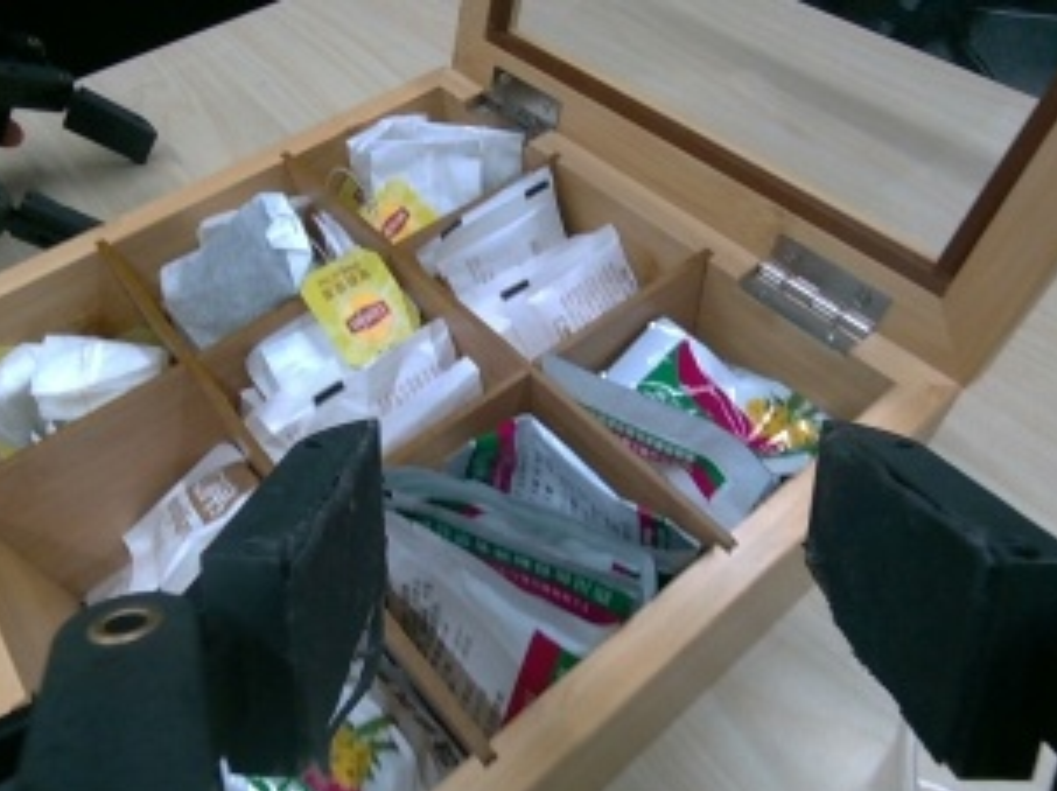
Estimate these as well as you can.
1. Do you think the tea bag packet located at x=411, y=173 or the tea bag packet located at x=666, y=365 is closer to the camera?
the tea bag packet located at x=666, y=365
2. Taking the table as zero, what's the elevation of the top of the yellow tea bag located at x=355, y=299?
approximately 77 mm
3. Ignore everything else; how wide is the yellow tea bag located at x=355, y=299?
approximately 25 mm
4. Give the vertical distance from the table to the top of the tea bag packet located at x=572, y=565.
approximately 79 mm
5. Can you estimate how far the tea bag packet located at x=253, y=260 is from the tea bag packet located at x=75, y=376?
approximately 67 mm
